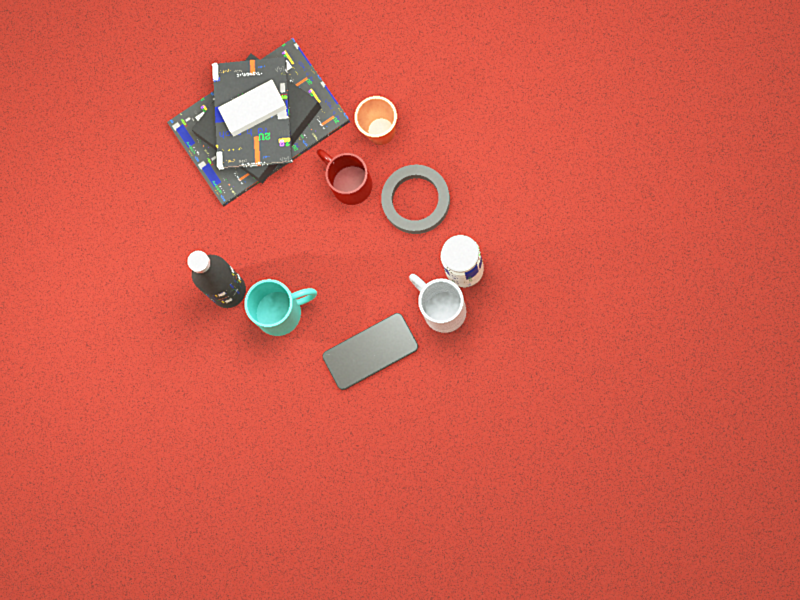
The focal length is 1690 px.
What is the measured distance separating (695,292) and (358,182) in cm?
56.9

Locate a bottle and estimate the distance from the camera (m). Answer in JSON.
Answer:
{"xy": [217, 279], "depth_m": 2.583}

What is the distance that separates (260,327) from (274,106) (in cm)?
35.4

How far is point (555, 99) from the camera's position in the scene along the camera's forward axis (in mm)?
2752

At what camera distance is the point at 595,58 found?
2758 mm

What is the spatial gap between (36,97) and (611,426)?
1.10 m

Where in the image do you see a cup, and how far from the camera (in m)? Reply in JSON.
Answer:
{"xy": [376, 119], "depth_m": 2.770}

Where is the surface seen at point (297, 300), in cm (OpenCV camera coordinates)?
(-16.4, 0.1, 270.4)

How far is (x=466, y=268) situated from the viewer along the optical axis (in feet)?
8.49

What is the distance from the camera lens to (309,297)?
269.6cm

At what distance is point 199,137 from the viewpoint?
9.084 ft

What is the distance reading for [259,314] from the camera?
272.9 centimetres

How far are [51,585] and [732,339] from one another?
3.752 ft

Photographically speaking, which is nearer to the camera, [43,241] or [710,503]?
[710,503]

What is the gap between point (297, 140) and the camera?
2.77 meters

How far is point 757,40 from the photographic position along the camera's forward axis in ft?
8.98

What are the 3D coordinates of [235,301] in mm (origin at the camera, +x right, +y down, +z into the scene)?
(-264, 2, 2714)
